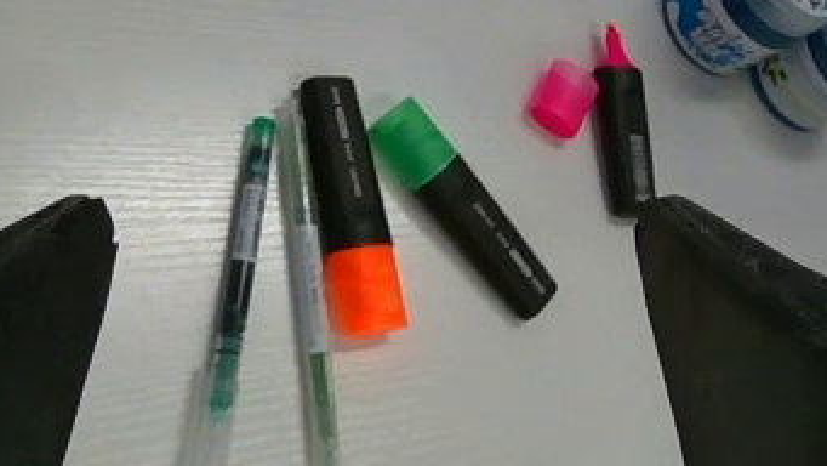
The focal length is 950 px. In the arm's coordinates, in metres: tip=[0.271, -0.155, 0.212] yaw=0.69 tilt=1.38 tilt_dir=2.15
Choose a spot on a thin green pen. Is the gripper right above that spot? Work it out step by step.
Thin green pen: pixel (301, 243)
Going straight down, the gripper lands at: (105, 406)
Gap right in the picture ≈ 0.064 m
Gap up in the picture ≈ 0.063 m
Picture right, in the arm's axes = (cos(yaw), sin(yaw)) = (cos(0.69), sin(0.69)) = (0.771, 0.637)
Picture up, in the arm's axes = (-sin(yaw), cos(yaw)) = (-0.637, 0.771)
Move = gap right × picture right + gap up × picture up = 0.064 × (0.771, 0.637) + 0.063 × (-0.637, 0.771) = (0.009, 0.089) m
New position = tip + move = (0.271, -0.155) + (0.009, 0.089) = (0.280, -0.066) m
Length of the move = √(0.009² + 0.089²) = 0.089 m
Lined up (within 0.02 m)? 0.089 ≥ 0.02, so no
